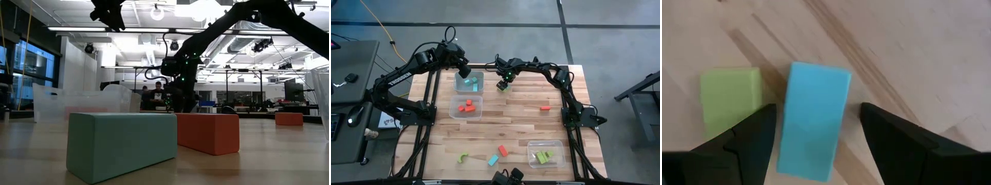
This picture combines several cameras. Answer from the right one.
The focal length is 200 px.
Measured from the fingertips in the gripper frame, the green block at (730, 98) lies 4.8 cm to the left, 1.1 cm up and 0.7 cm back.
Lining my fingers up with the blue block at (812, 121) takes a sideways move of 0.6 cm to the left.
